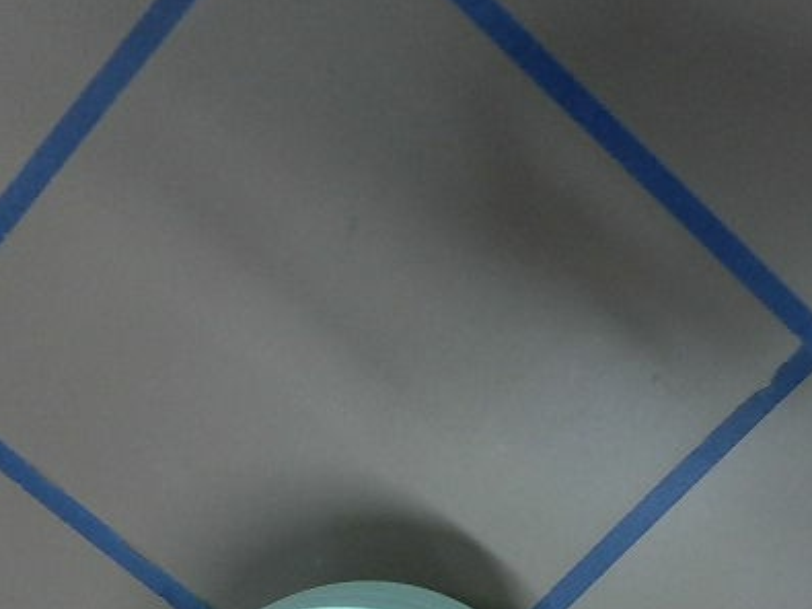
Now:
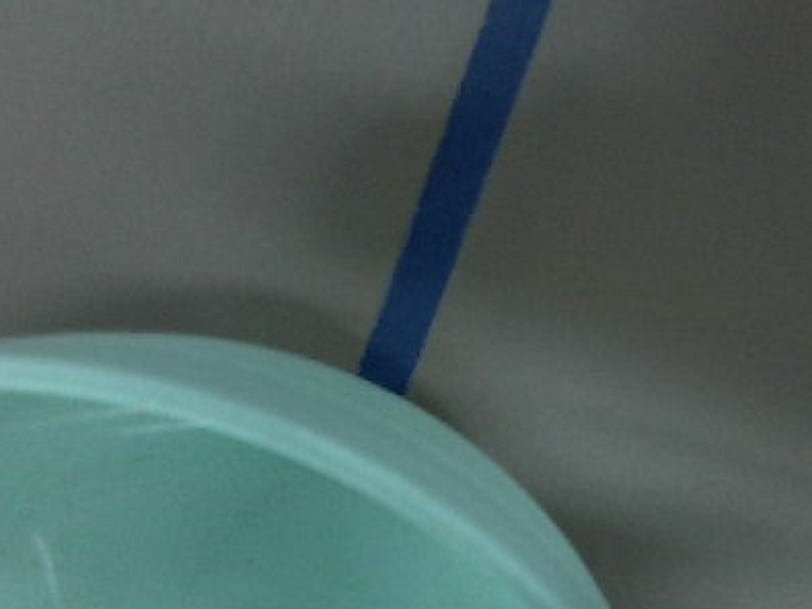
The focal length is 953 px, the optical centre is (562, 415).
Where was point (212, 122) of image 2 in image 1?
[447, 543]
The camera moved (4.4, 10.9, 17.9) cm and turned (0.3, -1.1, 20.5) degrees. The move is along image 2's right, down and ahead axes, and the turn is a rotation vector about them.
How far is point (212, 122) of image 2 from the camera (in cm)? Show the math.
Same point in image 1: (447, 543)
Lens distortion: small
With the camera's turn undone = (447, 543) rotated by (-0.3, 1.1, -20.5) degrees = (518, 577)
Parallax in y = 577 - 122 = 455 px
Pixels from centre = 577 - 415 = 162 px
Depth = (focal length * move down - pixels from centre * move ahead) / parallax = (953 * 10.9 - 162 * 17.9) / 455 = (10387.7 - 2899.8) / 455 = 7487.9 / 455 = 16.5 cm
